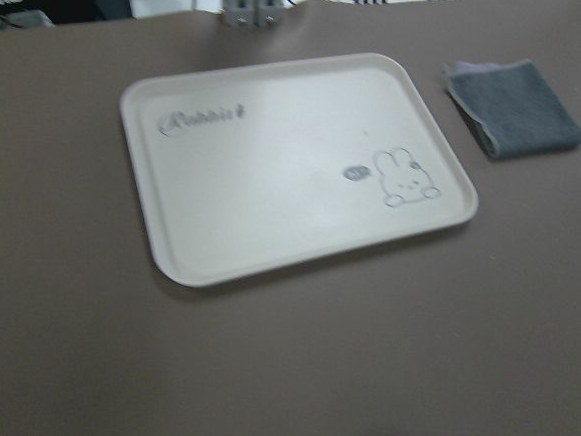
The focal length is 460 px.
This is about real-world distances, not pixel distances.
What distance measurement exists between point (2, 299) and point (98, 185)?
11.8 cm

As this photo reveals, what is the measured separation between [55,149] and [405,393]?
36.7cm

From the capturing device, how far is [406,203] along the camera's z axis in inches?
17.37

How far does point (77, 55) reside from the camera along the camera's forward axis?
48.0 centimetres

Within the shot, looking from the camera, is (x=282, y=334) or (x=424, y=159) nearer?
(x=282, y=334)

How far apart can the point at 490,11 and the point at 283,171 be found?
40.2 centimetres

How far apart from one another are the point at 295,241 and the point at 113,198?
0.162 m

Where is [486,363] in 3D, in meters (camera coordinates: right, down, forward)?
(0.160, 0.119, 0.374)

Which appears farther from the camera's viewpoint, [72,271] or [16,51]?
[16,51]

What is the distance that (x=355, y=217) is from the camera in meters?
0.425

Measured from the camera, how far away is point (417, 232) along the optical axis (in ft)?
1.392

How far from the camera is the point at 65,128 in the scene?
1.425 feet

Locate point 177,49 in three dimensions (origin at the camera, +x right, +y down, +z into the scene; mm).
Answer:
(-122, -182, 503)

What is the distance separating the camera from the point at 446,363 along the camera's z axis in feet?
1.213

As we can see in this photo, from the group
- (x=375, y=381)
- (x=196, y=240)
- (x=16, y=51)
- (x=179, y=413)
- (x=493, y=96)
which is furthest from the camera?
(x=493, y=96)

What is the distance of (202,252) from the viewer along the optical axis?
388 mm

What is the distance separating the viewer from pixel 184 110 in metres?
0.461

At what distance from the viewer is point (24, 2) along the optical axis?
1.675ft

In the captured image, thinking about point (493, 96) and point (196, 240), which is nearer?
point (196, 240)

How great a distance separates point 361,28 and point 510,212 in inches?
11.14

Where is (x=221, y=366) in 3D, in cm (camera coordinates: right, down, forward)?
(-5.1, 11.2, 34.6)

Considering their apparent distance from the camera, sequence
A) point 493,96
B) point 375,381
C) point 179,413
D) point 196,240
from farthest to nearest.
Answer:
point 493,96 > point 196,240 > point 375,381 > point 179,413

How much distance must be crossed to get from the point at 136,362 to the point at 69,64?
1.032 feet
